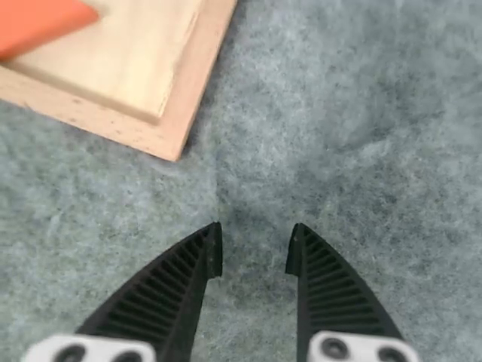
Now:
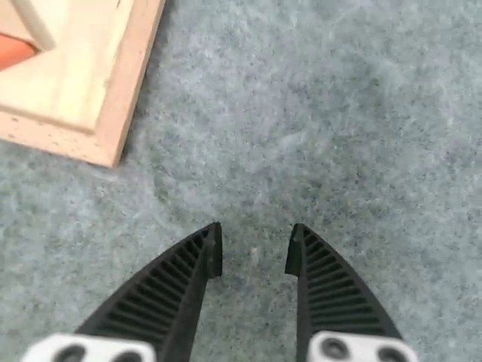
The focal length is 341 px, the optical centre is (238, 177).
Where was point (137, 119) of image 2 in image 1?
[204, 108]
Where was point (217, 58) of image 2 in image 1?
[299, 41]
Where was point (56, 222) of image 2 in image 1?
[111, 211]
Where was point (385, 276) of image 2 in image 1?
[451, 306]
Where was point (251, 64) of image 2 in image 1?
[339, 51]
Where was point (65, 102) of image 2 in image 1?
[130, 82]
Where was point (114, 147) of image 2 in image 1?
[179, 141]
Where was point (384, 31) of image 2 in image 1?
out of view
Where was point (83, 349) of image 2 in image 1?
on the gripper
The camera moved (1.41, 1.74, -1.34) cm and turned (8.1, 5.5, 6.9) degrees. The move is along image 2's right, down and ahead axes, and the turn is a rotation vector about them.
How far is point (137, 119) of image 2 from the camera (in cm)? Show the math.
Same point in image 1: (204, 108)
Lens distortion: small
Without the rotation = (204, 108) rotated by (-8.1, -5.5, -6.9) degrees = (166, 163)
Disparity in y = 163 - 119 = 44 px
Pixels from centre = 163 - 177 = -14 px
Depth = (focal length * move down - pixels from centre * move ahead) / disparity = (341 * 1.74 - (-14) * (-1.34)) / 44 = (593.34 - 18.76) / 44 = 574.58 / 44 = 13.1 cm
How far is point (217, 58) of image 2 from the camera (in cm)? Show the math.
Same point in image 1: (299, 41)
Lens distortion: small
Without the rotation = (299, 41) rotated by (-8.1, -5.5, -6.9) degrees = (251, 91)
Disparity in x = 251 - 217 = 34 px
Pixels from centre = 251 - 238 = 13 px
Depth = (focal length * move right - pixels from centre * move ahead) / disparity = (341 * 1.41 - 13 * (-1.34)) / 34 = (480.81 - (-17.42)) / 34 = 498.23 / 34 = 14.7 cm
